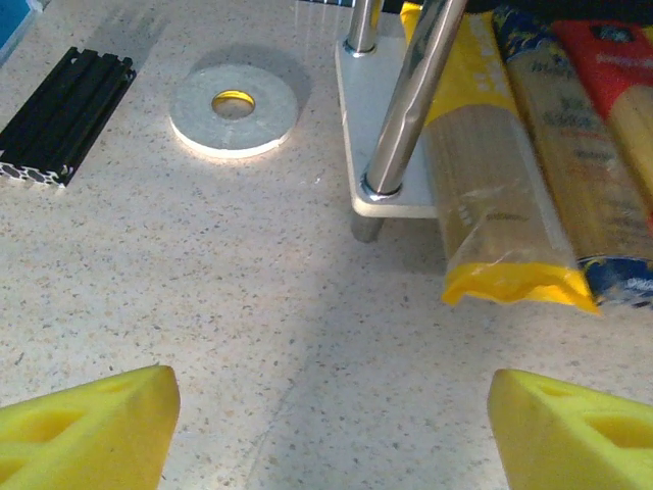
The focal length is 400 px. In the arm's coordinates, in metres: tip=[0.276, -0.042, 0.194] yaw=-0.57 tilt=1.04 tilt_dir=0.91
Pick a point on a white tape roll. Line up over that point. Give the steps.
White tape roll: at (214, 135)
Spot straight below the gripper: (287, 453)
Gap right in the image ≈ -0.084 m
Gap up in the image ≈ 0.253 m
Image right, in the arm's axes = (cos(yaw), sin(yaw)) = (cos(-0.57), sin(-0.57)) = (0.842, -0.540)
Image up, in the arm's axes = (-sin(yaw), cos(yaw)) = (0.540, 0.842)
Move = gap right × image right + gap up × image up = -0.084 × (0.842, -0.540) + 0.253 × (0.540, 0.842) = (0.066, 0.258) m
New position = tip + move = (0.276, -0.042) + (0.066, 0.258) = (0.342, 0.216) m
Distance to move = √(0.066² + 0.258²) = 0.266 m
Lined up already (within 0.02 m)? 0.266 ≥ 0.02, so no
